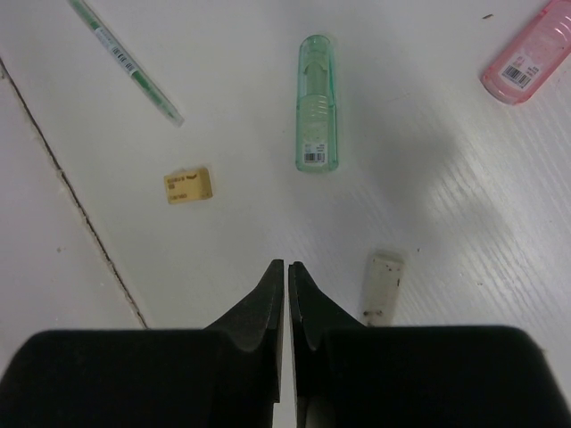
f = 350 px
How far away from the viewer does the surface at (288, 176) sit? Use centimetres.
Maybe 24.2 cm.
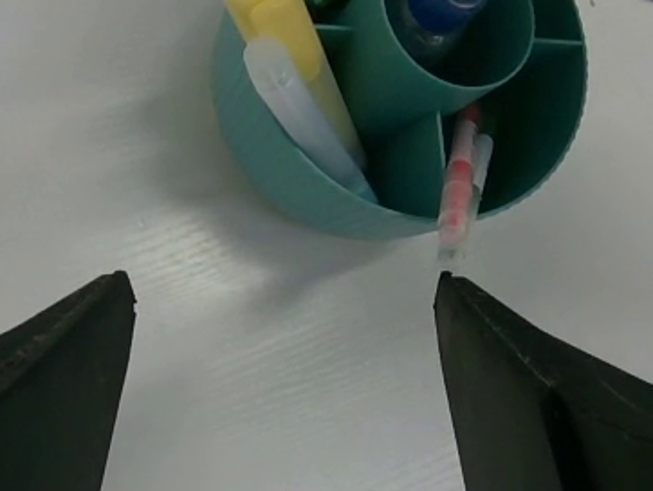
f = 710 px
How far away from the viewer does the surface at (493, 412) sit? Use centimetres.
Maybe 10.9 cm.
